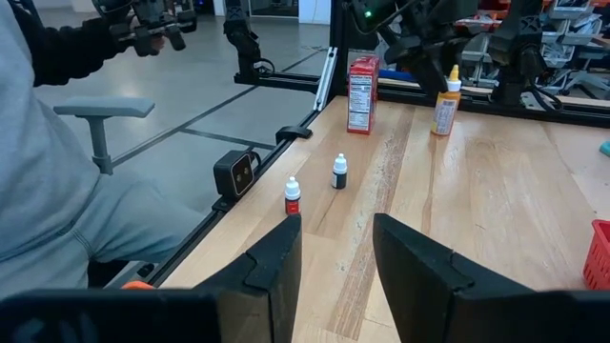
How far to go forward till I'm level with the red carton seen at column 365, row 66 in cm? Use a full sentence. Ignoring sideways offset, the red carton seen at column 365, row 66 is ahead of the fingertips along the gripper's pointing direction by 43.4 centimeters.
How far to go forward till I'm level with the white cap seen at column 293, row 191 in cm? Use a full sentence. Ignoring sideways offset, the white cap seen at column 293, row 191 is ahead of the fingertips along the gripper's pointing direction by 23.0 centimeters.
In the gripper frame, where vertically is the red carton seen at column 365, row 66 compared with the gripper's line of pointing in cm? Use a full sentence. Looking through the wrist camera, the vertical separation between the gripper's forward line and the red carton seen at column 365, row 66 is 4.3 centimeters up.
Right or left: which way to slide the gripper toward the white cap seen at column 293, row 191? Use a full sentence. To center on the white cap seen at column 293, row 191, the arm must translate left.
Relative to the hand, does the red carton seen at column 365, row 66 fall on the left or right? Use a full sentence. To grasp the red carton seen at column 365, row 66, the jaws have to slide right.
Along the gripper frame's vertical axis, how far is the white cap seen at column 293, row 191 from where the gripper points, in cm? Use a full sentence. For the arm to point straight at the white cap seen at column 293, row 191, its up/down shift in the gripper's own frame is 8.9 centimeters down.
